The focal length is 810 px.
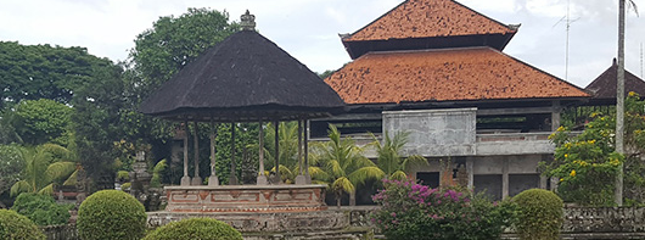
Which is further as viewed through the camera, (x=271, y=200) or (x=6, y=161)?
(x=6, y=161)

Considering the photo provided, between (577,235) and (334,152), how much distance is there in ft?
32.9

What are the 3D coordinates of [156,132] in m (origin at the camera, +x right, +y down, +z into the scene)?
(-6.77, 0.50, 33.02)

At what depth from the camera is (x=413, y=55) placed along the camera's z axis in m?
33.1

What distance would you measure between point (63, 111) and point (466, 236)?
1443 inches

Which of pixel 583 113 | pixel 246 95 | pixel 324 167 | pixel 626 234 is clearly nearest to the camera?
pixel 246 95

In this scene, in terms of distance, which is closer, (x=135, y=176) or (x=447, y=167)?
(x=135, y=176)

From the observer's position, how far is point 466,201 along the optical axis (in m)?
14.5

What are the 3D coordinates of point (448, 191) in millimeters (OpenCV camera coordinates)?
(2274, 1297, 14592)

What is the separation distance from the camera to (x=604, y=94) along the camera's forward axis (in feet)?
107

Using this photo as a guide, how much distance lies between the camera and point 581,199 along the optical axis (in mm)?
24324

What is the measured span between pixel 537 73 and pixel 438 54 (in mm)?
4124

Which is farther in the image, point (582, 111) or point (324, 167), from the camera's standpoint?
point (582, 111)

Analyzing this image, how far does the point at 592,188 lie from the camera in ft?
79.4

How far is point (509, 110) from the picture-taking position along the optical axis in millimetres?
30668

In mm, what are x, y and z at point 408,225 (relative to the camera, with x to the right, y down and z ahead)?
(1534, 1893, 14426)

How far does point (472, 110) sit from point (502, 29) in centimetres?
498

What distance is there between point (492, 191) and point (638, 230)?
10.9 meters

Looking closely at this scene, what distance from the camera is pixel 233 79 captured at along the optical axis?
1776 cm

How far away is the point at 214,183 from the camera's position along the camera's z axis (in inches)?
712

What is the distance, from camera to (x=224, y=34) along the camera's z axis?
34625 mm

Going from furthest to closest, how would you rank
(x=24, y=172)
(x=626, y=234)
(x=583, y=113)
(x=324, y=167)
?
(x=583, y=113) > (x=24, y=172) > (x=324, y=167) > (x=626, y=234)

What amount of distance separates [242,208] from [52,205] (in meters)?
11.0
